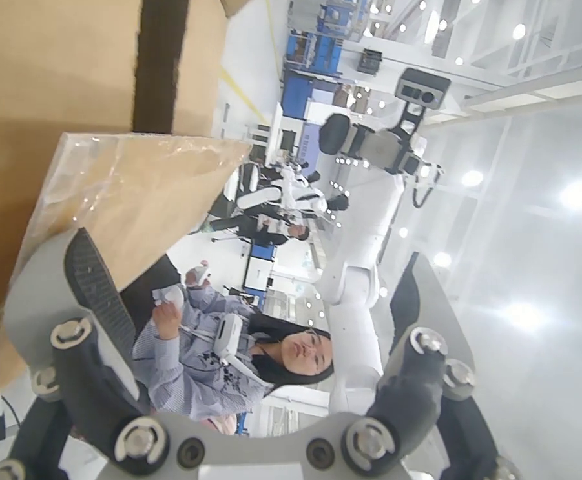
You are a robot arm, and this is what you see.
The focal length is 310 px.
What distance separates point (469, 110) from the camera? Measure in m. Reply in plain English.

From the viewpoint of this photo, point (469, 110) is 6.19 meters away.

Which of these is closer to the viewer: point (157, 326) or point (510, 270)? Reply in plain English.

When point (157, 326) and point (510, 270) are compared by distance to the camera, the closer is point (157, 326).

How far is it from point (469, 110) over to point (351, 35)? Measure in m. Reply in plain English.

The real-world distance between point (469, 110) and point (351, 35) is approximately 3.22 meters.

the depth at point (514, 50)? Measure in m. Reply in plain English.

The camera's distance to point (514, 50) comes out to 5.33 meters.

